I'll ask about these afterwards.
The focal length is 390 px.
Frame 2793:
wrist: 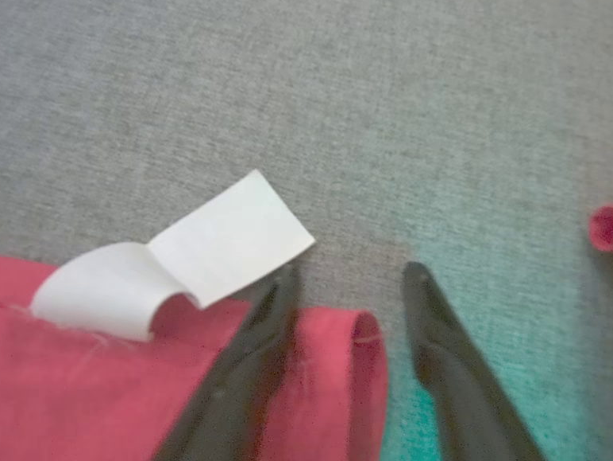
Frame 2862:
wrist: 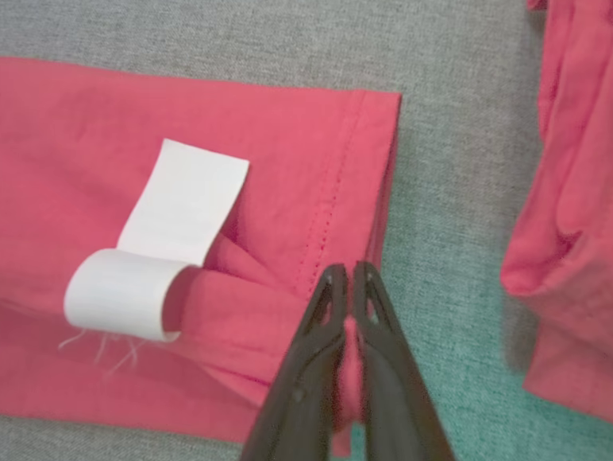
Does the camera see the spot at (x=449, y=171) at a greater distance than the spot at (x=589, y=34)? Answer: yep
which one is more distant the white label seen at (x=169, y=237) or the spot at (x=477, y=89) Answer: the spot at (x=477, y=89)
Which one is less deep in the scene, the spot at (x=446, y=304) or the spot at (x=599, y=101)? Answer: the spot at (x=599, y=101)
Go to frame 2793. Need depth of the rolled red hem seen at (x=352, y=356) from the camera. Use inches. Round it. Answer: 3 inches
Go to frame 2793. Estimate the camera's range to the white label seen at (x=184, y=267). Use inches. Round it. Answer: 4 inches
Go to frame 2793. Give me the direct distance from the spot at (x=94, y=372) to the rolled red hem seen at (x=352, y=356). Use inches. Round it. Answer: 2 inches
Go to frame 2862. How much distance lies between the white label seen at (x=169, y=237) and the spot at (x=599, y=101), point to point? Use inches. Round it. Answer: 4 inches
